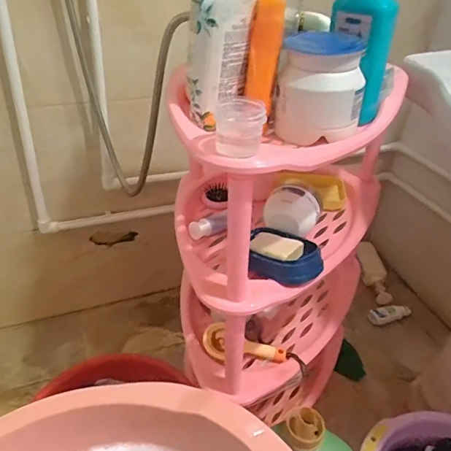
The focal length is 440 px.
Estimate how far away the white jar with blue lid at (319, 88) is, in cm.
55.8
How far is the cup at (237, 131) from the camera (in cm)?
46.3
